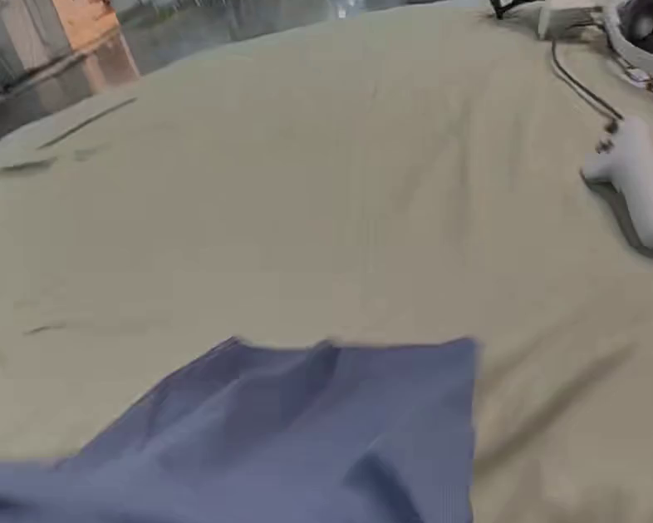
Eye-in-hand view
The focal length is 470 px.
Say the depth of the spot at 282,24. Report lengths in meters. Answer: approx. 3.202 meters
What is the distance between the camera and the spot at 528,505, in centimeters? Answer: approx. 17.9 centimeters
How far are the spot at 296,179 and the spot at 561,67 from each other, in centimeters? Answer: approx. 34.9 centimeters
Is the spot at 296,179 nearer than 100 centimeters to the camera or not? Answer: yes
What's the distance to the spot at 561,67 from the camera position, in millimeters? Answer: approx. 498 millimeters
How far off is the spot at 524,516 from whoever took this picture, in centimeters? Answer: approx. 17.6 centimeters
